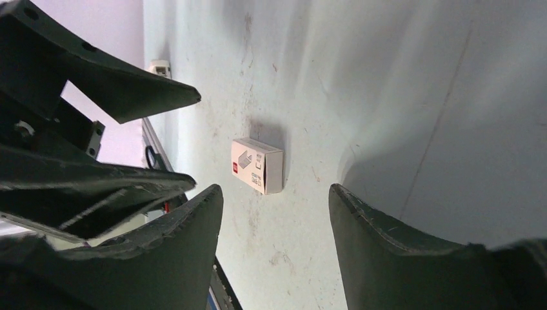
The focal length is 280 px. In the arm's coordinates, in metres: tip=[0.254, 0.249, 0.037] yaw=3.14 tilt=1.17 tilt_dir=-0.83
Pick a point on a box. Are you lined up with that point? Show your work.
Box: at (257, 158)
Going straight down, the gripper lands at: (320, 181)
Offset right in the picture ≈ -0.046 m
Offset up in the picture ≈ 0.010 m
Picture right, in the arm's axes = (cos(yaw), sin(yaw)) = (cos(3.14), sin(3.14)) = (-1.000, 0.002)
Picture up, in the arm's axes = (-sin(yaw), cos(yaw)) = (-0.002, -1.000)
Move = offset right × picture right + offset up × picture up = -0.046 × (-1.000, 0.002) + 0.010 × (-0.002, -1.000) = (0.046, -0.010) m
Goal = tip + move = (0.254, 0.249) + (0.046, -0.010) = (0.300, 0.239) m
Distance to move = √(0.046² + (-0.010)²) = 0.047 m
Lined up (within 0.02 m)? 0.047 ≥ 0.02, so no
